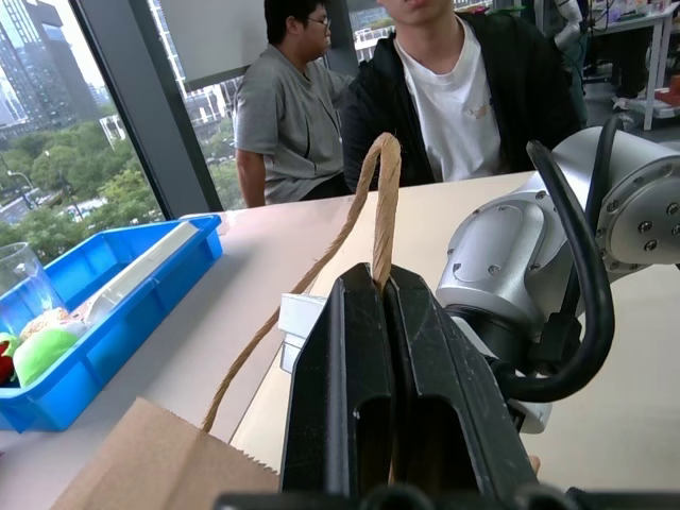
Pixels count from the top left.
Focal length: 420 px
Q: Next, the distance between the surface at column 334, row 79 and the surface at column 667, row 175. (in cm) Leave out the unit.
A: 142.8
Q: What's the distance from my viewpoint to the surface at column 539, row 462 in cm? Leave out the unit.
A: 23.5
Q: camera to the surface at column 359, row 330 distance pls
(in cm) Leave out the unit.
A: 6.9
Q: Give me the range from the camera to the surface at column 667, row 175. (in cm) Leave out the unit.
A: 17.5
